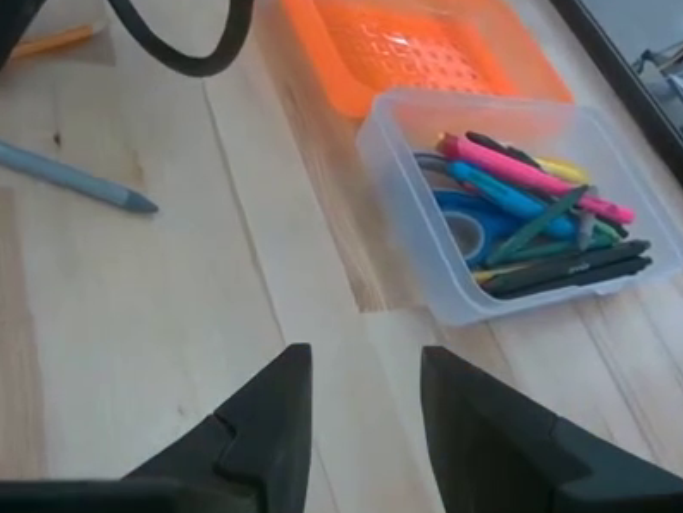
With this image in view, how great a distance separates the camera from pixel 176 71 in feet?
0.949

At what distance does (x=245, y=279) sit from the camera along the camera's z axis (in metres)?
0.244

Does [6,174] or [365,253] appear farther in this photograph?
[365,253]

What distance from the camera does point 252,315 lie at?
0.236 meters

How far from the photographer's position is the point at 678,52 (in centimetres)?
326.3

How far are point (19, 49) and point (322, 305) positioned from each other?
0.592 ft

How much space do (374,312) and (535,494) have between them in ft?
0.679

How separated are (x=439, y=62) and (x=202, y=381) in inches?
12.36

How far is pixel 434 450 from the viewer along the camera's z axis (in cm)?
9.6

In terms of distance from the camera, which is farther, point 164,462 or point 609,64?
point 609,64

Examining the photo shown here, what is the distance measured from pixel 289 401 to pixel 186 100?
9.47 inches

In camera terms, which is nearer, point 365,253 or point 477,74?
point 365,253

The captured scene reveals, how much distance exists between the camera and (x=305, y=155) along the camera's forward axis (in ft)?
1.002

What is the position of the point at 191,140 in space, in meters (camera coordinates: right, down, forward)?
(-0.074, -0.057, 0.272)

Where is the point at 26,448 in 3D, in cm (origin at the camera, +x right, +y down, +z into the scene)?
(-10.0, 6.1, 17.0)

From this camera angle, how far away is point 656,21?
11.382ft

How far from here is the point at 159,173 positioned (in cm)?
25.2

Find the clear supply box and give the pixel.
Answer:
(518, 216)
